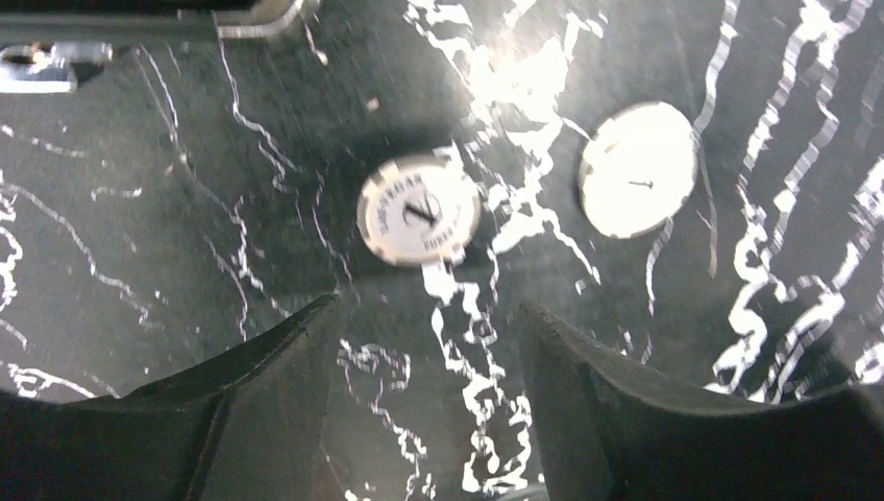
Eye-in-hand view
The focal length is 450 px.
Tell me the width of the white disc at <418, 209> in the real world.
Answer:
1.6 inches, roughly.
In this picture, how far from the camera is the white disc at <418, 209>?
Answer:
Around 5.7 inches.
